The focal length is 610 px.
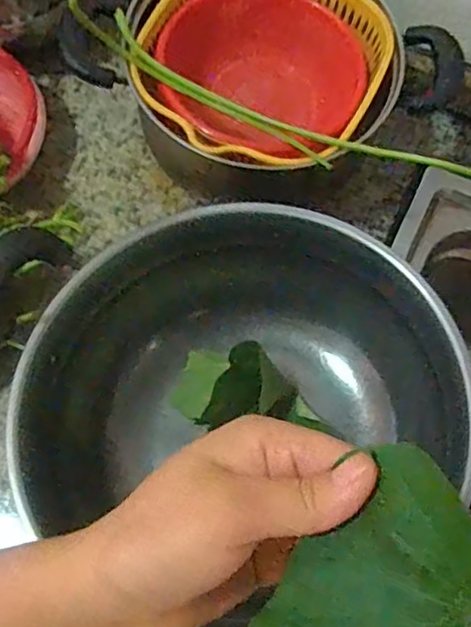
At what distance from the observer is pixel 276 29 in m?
0.60

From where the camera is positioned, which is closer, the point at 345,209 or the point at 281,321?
the point at 281,321

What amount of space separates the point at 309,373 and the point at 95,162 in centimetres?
31.0

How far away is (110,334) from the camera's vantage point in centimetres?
50.7

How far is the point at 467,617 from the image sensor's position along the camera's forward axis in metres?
0.18

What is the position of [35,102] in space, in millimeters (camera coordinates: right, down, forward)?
(-190, -198, 617)

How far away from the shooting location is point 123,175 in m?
0.64

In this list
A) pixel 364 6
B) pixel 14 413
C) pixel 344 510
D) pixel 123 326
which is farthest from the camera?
pixel 364 6

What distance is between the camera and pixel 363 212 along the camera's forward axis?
0.62 meters

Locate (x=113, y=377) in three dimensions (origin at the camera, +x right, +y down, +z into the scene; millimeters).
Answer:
(-102, 56, 515)

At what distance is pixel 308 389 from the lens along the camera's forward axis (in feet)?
1.80

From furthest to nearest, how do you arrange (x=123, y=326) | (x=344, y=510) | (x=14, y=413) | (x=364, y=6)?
(x=364, y=6) > (x=123, y=326) > (x=14, y=413) > (x=344, y=510)

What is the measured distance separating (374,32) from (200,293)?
0.28 m

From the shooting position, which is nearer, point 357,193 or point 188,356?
point 188,356

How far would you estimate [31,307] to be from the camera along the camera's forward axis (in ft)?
1.71

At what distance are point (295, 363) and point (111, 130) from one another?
0.32 metres

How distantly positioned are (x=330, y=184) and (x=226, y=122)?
12.7 cm

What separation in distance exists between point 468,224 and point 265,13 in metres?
0.28

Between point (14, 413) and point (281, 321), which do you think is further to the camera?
point (281, 321)

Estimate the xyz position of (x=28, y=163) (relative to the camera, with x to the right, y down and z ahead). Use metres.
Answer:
(-0.199, -0.141, 0.616)

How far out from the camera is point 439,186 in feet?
2.03

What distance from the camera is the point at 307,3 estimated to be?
588 millimetres
